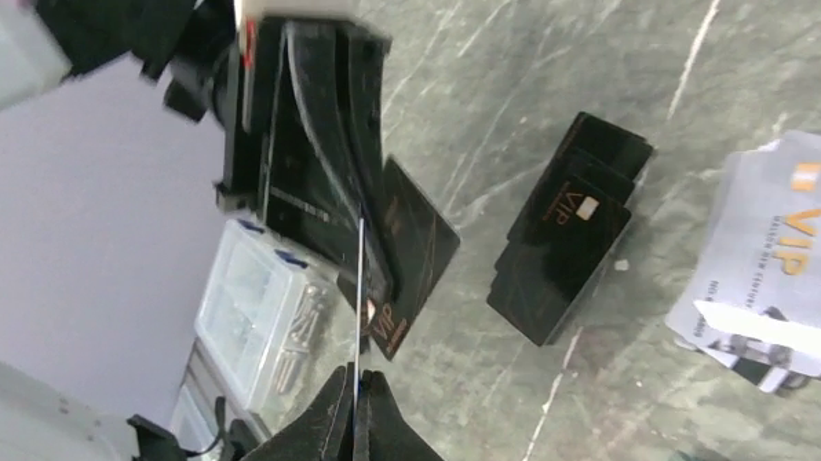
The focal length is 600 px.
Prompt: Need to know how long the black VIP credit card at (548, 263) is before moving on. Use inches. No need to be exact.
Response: 3 inches.

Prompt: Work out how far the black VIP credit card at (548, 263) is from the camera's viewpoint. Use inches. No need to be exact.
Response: 13 inches.

